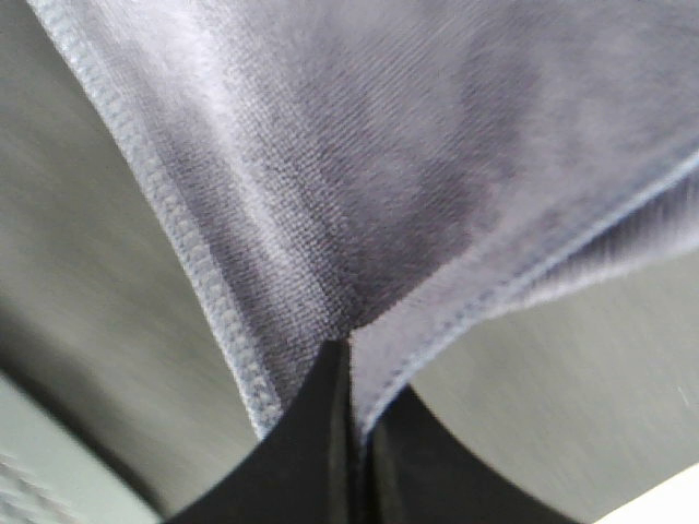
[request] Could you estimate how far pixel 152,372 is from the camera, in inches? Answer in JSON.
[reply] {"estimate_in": 9}
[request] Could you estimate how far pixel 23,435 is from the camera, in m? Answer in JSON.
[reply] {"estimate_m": 0.22}
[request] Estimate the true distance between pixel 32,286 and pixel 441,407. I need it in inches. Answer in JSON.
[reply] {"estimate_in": 7}
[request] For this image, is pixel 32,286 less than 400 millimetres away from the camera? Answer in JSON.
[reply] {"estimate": true}
